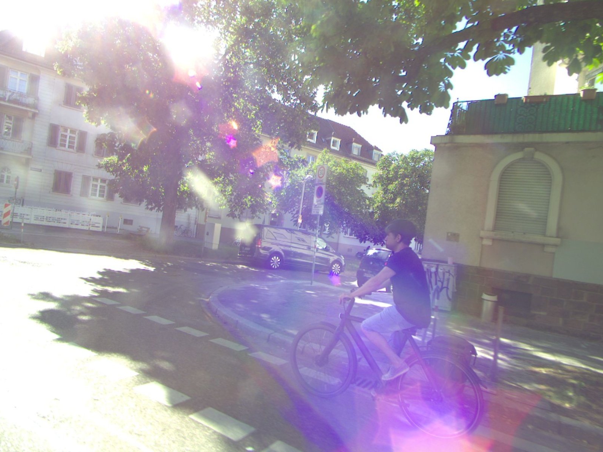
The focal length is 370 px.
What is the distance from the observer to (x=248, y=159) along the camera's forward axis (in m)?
18.4

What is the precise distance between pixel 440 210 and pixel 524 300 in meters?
2.64

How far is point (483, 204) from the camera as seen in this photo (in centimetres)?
889

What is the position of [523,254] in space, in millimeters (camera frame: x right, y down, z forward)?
(4934, 617, 8470)

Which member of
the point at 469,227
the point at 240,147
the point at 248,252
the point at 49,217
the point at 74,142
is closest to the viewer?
the point at 469,227

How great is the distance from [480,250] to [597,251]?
214 centimetres

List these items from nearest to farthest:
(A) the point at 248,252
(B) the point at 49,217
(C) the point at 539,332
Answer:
1. (C) the point at 539,332
2. (A) the point at 248,252
3. (B) the point at 49,217

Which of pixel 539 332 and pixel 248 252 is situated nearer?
pixel 539 332

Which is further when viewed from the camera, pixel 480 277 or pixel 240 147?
pixel 240 147

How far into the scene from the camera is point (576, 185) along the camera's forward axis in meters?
8.10

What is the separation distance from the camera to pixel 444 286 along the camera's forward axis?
319 cm

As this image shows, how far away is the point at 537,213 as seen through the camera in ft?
27.9

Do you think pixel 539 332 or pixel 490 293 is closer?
pixel 539 332

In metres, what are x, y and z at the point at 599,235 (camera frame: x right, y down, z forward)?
(6.11, 0.19, 7.85)

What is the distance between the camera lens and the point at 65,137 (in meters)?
28.9

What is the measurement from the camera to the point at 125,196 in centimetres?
1809

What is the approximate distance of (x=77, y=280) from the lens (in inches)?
311

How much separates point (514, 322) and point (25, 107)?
32.7 m

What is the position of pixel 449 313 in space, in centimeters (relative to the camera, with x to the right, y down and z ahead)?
(125, 71, 318)

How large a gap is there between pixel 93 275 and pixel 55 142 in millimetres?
24673

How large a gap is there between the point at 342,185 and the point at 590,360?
59.2 feet

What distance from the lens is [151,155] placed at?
16188 millimetres

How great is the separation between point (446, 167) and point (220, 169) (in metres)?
11.4
